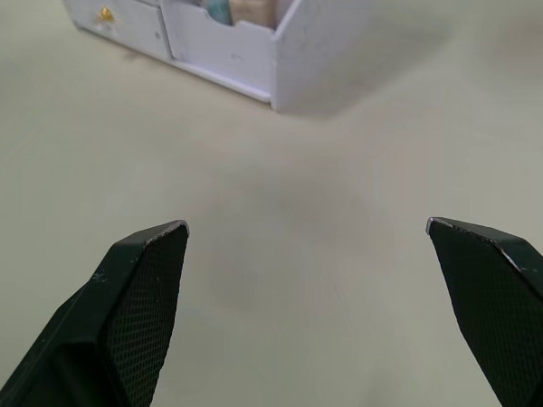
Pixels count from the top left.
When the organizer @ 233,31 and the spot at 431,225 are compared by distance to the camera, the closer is the spot at 431,225.
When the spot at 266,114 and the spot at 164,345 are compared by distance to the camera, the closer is the spot at 164,345.
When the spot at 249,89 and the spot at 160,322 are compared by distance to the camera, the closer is the spot at 160,322.
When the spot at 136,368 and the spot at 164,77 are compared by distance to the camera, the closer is the spot at 136,368.
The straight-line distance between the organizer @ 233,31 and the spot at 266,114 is 7 cm.
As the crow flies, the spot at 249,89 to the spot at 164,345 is 26 cm.
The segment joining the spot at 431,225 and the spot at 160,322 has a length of 8 cm.
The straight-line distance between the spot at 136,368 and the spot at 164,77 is 32 cm.
